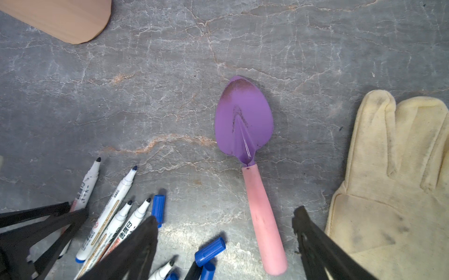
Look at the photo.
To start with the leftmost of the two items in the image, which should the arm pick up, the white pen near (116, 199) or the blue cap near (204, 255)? the white pen
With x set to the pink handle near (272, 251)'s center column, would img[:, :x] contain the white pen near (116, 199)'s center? yes
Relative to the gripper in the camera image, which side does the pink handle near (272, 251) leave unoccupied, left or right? left
